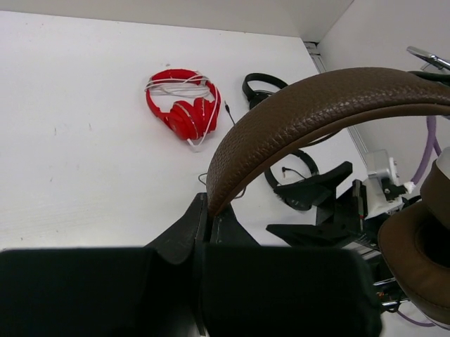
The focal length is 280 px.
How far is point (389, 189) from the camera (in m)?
0.320
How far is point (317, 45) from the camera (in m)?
1.050
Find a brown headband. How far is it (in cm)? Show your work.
Location: (316, 98)
Edge pixels: (208, 169), (420, 78)
Apparent size = √((420 - 208)² + (169 - 78)²) = 231 px
Actual size ≈ 8.5 cm
Depth = focal length × actual size / apparent size = 280 × 8.5 / 231 = 10.3 cm
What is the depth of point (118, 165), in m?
0.562
